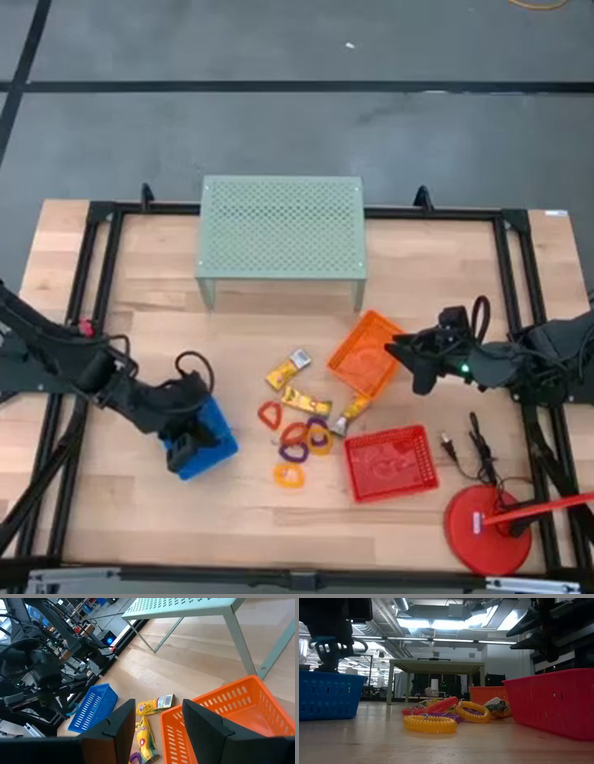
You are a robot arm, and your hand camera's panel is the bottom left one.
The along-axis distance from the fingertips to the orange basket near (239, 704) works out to 0.105 metres.
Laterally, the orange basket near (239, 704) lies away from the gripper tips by 0.132 metres right.
